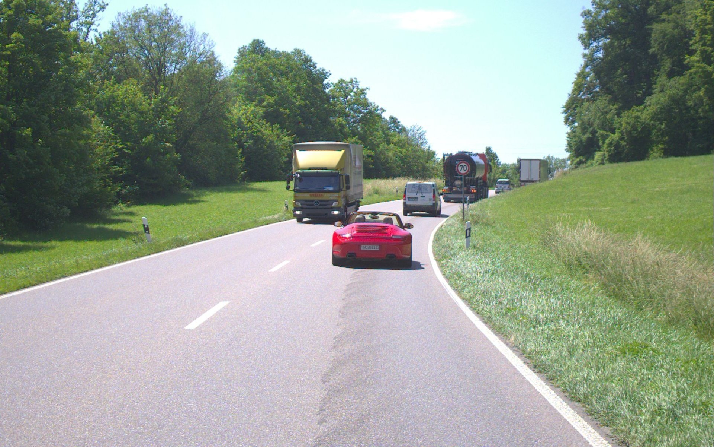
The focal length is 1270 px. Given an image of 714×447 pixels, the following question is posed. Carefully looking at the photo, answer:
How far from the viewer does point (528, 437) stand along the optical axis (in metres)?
8.51

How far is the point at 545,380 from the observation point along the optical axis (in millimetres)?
11326

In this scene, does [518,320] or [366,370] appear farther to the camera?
[518,320]

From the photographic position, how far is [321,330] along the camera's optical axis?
1544cm

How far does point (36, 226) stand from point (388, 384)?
6149 centimetres

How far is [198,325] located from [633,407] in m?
7.85

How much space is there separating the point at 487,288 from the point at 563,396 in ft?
34.2

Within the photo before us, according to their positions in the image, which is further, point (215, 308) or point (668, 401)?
point (215, 308)

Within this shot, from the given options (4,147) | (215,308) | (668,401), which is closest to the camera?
(668,401)

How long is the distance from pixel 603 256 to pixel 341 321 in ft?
46.7

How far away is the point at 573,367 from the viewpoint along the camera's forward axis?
1128cm

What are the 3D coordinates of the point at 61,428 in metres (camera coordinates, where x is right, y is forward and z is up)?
(-1.98, 8.64, -1.41)

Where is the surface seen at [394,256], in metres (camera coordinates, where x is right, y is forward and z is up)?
(0.87, 27.89, -0.82)

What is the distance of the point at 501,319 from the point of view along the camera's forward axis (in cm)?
1644

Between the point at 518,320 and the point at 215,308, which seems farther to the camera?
the point at 215,308

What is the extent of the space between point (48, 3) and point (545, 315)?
6089cm

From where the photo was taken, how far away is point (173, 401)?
32.4 ft

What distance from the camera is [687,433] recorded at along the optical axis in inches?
316

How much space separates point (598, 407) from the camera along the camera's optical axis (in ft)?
31.4

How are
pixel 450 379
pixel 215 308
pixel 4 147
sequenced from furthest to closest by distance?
pixel 4 147 > pixel 215 308 > pixel 450 379

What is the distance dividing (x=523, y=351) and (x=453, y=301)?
672 cm

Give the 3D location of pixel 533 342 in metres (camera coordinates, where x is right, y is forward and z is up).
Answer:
(1.93, 13.70, -1.32)

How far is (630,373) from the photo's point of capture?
10.4 meters
